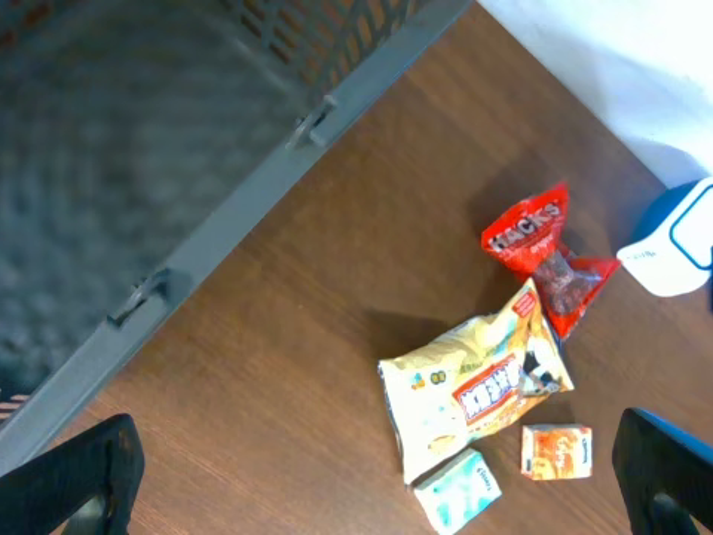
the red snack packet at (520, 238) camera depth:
51.1 centimetres
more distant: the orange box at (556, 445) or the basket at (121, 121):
The orange box
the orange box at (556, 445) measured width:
5.7 centimetres
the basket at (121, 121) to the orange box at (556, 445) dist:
54.0 centimetres
